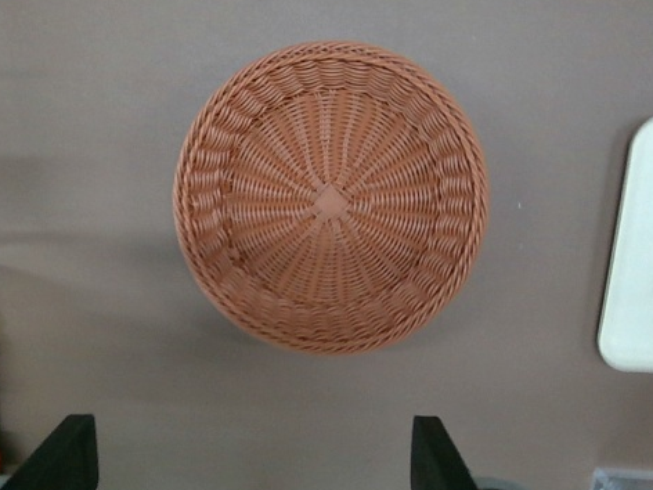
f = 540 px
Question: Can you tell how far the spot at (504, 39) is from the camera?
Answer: 53.4 cm

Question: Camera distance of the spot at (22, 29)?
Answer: 51.9 cm

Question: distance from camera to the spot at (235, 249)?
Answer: 55.2 cm

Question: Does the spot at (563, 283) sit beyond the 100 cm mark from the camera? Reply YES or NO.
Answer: NO

